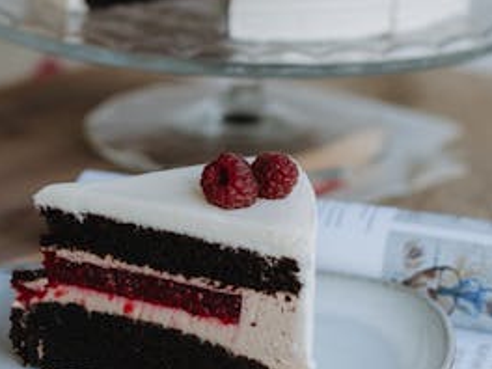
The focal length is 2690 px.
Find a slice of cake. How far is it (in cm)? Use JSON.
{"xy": [177, 276], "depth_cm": 107.8}
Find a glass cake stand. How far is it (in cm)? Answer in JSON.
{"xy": [228, 68], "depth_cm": 124.7}
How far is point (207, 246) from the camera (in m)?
1.07
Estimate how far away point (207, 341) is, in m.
1.08
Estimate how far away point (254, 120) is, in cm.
138.3
